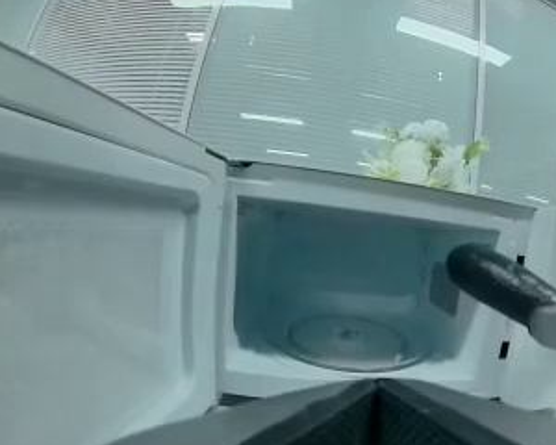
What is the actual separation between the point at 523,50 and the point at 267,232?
139.5 cm

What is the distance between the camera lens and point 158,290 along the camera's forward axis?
8.11 inches

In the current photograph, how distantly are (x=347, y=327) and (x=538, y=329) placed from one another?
32.1 centimetres

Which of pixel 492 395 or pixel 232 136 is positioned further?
pixel 232 136

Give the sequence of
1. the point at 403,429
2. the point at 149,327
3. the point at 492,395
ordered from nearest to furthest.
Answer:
the point at 403,429
the point at 149,327
the point at 492,395

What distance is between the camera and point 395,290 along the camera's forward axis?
1.664 ft

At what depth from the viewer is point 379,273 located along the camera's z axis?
51.7 centimetres

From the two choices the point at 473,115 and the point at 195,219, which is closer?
the point at 195,219

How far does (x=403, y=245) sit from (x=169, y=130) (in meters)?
0.46

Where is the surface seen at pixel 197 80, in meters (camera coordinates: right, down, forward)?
(-0.318, -0.519, 1.032)

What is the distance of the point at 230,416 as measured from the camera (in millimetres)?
76

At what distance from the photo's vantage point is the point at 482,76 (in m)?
0.87

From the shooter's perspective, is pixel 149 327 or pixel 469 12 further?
pixel 469 12

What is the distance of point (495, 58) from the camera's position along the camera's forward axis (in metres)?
0.86

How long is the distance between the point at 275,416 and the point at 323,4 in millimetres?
1297

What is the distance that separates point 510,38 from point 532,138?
0.50 m

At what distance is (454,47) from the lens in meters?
0.89

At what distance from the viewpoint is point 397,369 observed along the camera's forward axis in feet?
0.90

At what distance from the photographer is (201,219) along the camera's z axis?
235mm

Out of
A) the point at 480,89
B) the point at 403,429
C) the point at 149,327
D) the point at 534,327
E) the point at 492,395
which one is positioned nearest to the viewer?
the point at 403,429

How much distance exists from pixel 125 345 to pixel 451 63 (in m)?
1.27

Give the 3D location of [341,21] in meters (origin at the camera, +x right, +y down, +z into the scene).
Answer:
(0.197, -0.789, 0.960)

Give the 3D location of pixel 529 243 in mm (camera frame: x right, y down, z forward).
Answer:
(268, 20, 222)
